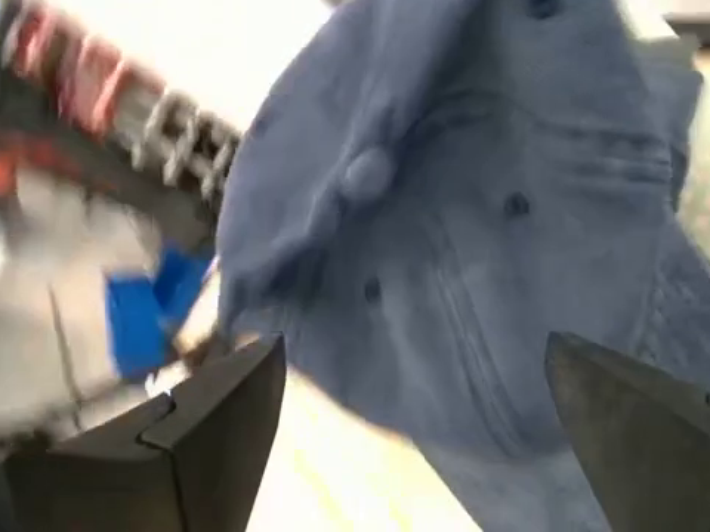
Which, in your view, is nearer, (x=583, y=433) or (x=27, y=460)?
(x=27, y=460)

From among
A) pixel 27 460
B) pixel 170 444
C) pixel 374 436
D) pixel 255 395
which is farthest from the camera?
pixel 374 436

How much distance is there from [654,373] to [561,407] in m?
0.02

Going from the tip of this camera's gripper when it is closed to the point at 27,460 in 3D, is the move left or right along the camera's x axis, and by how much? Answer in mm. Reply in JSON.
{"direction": "left", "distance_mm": 39}

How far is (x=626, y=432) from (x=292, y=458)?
1.878 ft

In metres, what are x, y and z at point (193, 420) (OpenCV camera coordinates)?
(-0.022, 0.021, 0.065)

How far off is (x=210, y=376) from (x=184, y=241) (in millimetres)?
582

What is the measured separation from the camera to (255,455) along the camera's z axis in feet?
0.28

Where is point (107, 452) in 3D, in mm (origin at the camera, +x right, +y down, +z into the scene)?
(-29, 22, 56)

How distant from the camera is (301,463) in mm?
580

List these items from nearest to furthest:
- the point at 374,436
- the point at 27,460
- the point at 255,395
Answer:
the point at 27,460 < the point at 255,395 < the point at 374,436

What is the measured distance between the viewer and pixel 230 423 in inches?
2.94

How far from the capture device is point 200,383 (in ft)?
0.25

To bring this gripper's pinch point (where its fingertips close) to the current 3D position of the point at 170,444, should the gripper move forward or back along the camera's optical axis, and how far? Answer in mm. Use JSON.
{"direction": "back", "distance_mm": 49}

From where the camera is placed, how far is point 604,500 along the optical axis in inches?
3.27

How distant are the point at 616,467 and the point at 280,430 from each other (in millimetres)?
592

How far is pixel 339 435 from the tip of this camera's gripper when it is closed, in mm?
476

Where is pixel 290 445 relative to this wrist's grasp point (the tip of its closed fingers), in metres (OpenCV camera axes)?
(-0.094, 0.207, 0.493)

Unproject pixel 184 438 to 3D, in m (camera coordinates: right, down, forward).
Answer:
(-0.022, 0.022, 0.061)

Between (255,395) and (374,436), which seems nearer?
(255,395)

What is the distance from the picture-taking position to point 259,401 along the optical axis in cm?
8.8

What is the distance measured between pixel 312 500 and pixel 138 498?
555mm

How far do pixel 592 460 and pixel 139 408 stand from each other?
79mm

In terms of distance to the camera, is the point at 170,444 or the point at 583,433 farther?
the point at 583,433

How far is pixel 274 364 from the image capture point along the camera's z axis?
0.10 metres

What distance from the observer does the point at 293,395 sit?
62.7 cm

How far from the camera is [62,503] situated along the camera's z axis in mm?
41
